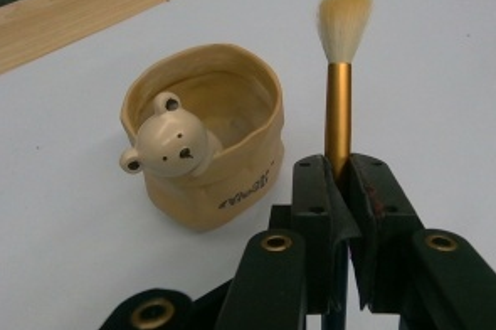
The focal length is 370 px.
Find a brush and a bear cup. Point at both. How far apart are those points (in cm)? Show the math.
Brush: pixel (338, 125), depth ≈ 11.3 cm
Bear cup: pixel (205, 147), depth ≈ 15.2 cm
Offset across the image ≈ 5.1 cm
Depth offset = 15.2 − 11.3 = 3.9 cm
Total distance = √(offset across the image² + depth offset²) = √(5.1² + 3.9²) = 6.4 cm
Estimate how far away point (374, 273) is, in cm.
8.1
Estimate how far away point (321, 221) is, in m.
0.078
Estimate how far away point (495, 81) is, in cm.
30.2
